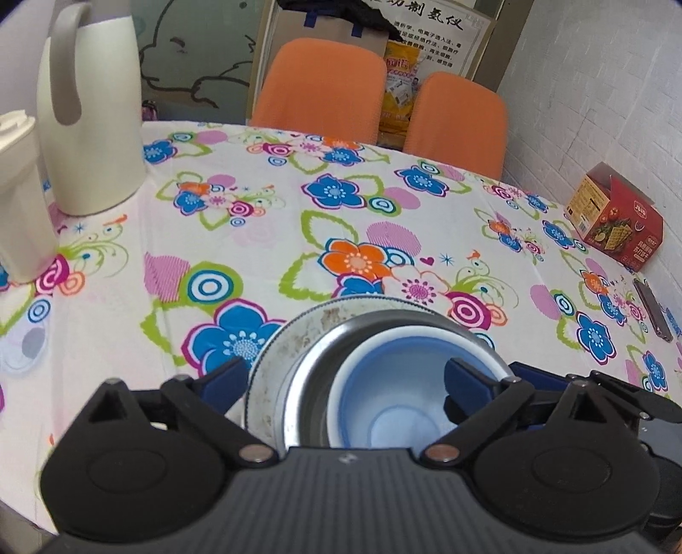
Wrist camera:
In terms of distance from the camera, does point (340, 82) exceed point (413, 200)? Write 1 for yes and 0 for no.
1

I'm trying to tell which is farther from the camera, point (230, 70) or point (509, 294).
point (230, 70)

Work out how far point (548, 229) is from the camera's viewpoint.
50.1 cm

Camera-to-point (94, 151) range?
21.4 cm

